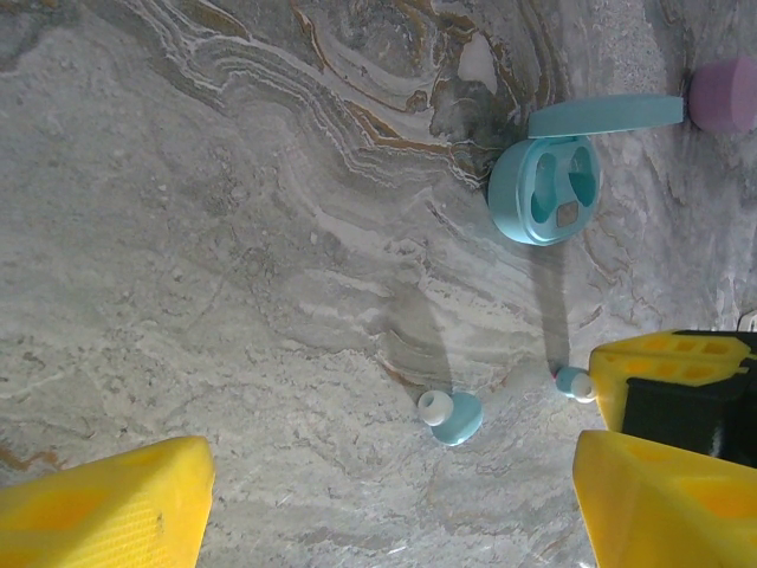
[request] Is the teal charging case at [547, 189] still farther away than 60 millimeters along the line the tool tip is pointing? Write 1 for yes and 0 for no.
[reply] 1
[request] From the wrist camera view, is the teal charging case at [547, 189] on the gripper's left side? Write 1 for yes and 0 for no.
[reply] 0
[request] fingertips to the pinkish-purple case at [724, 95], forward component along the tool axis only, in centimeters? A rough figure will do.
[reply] approx. 23 centimeters
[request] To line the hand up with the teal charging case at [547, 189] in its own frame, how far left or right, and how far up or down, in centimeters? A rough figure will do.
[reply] 6 centimeters right, then 3 centimeters up
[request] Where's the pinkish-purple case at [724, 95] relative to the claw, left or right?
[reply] right
